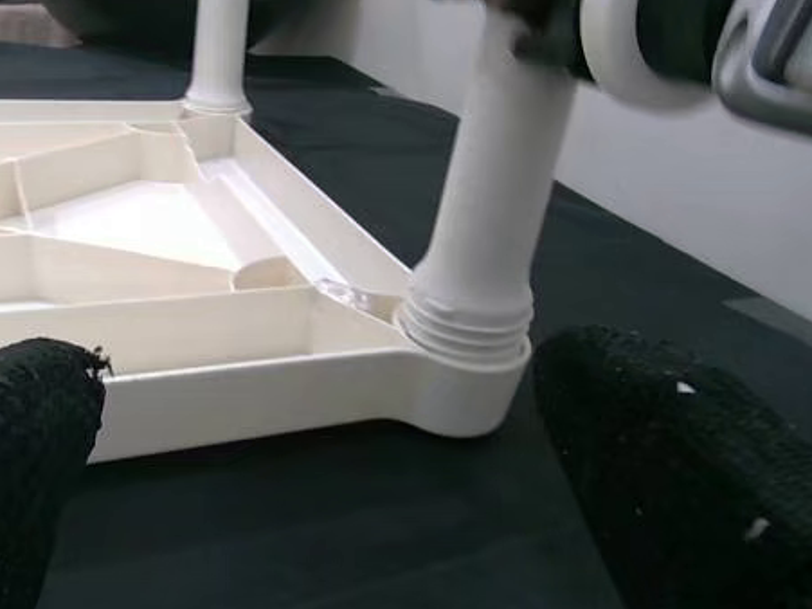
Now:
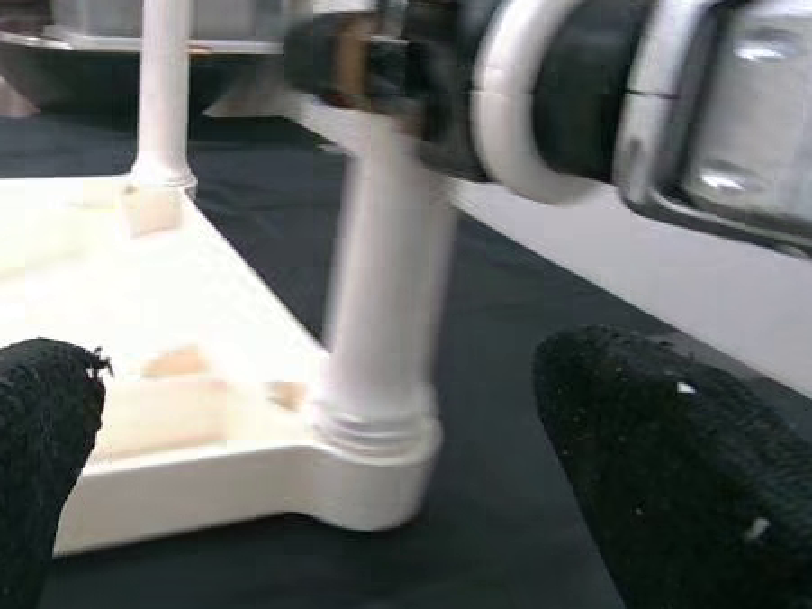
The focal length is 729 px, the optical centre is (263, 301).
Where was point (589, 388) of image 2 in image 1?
on the gripper
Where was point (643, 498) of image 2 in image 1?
on the gripper
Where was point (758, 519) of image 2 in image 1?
on the gripper
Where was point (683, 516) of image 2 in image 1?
on the gripper
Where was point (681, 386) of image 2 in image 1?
on the gripper
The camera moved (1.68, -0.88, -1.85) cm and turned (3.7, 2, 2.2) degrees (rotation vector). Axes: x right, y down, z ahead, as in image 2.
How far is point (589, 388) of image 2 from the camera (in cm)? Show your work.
In image 1: it moves with the camera, so can't triangulate
Estimated depth ≈ 8.9 cm
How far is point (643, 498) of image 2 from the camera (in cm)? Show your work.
In image 1: it moves with the camera, so can't triangulate
Estimated depth ≈ 7.7 cm
